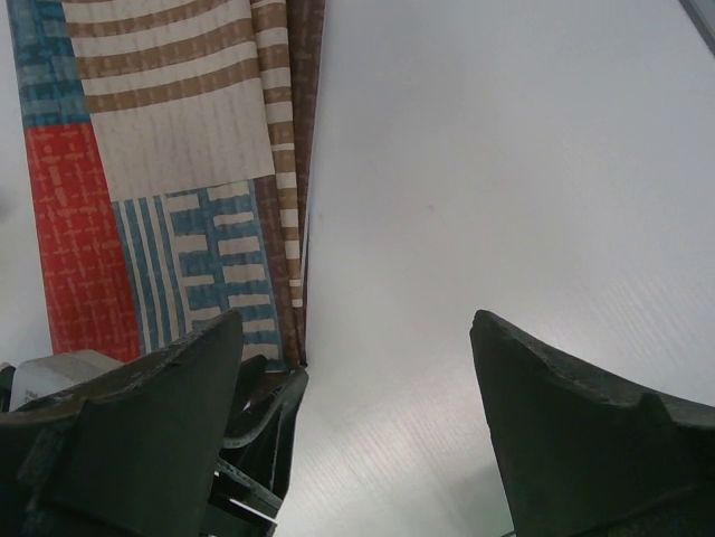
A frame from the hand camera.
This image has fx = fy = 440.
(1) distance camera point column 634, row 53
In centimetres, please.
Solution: 24.9 cm.
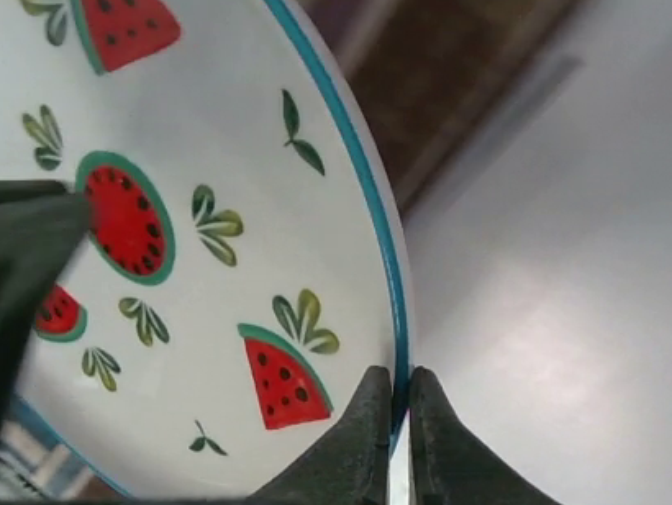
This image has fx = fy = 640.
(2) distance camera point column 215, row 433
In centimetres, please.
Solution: 20.1 cm.
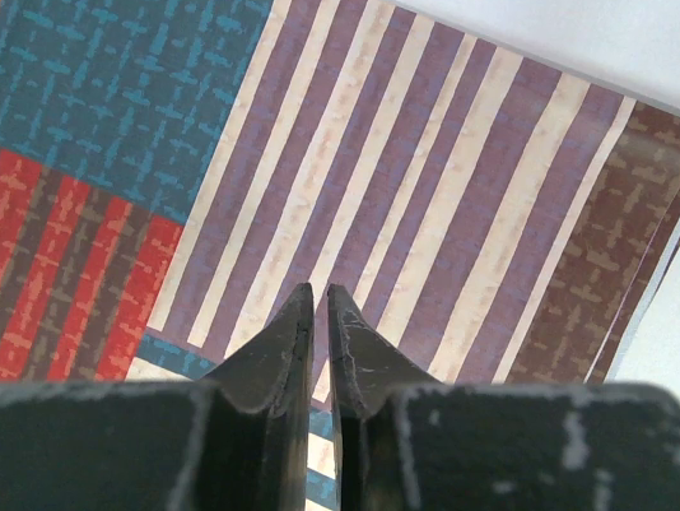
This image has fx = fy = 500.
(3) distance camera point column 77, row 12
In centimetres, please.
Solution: 19.4 cm.
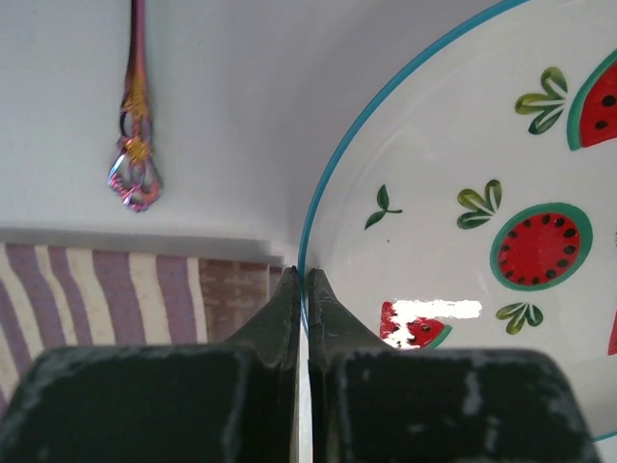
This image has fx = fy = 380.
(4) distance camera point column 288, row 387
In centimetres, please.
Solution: 5.0 cm.
